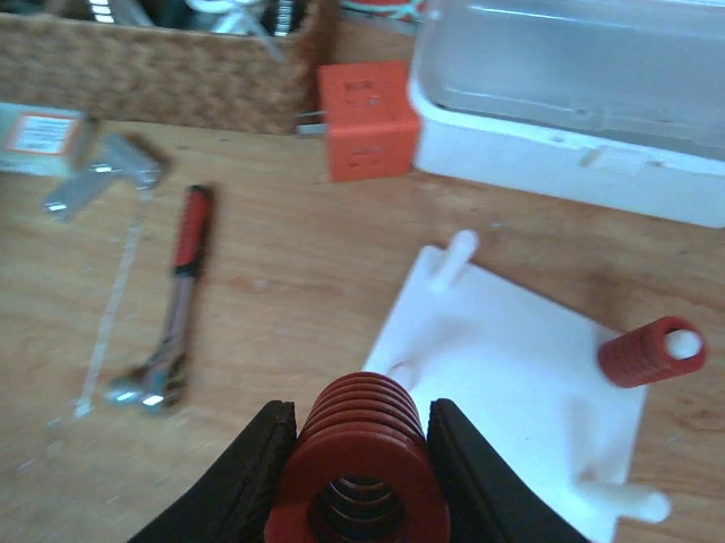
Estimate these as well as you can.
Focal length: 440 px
What's the distance from my viewpoint to the spot at column 372, row 178 (inches)? Roughly is fine. Number only.
13
The spot at column 450, row 438 vs the spot at column 249, row 195: is the first one farther from the camera? Write 1 for yes and 0 for no.
0
How far away from the viewer does the spot at column 603, row 475 sit (inches)? Roughly is fine. Number only.
10
Give me the range from the camera to the spot at column 70, row 89. (in inches) Roughly is fine. Number only.
12
How far into the scene is the spot at column 80, row 373, counting from the camera (inches)? Roughly is fine. Number only.
10
Any idea how far the spot at column 372, row 178 is from the spot at column 543, row 242 (inches)? Roughly is fine. Number only.
5
what is distance of the spot at column 543, row 242 to the camera
(in inches) Roughly is fine. Number only.
12
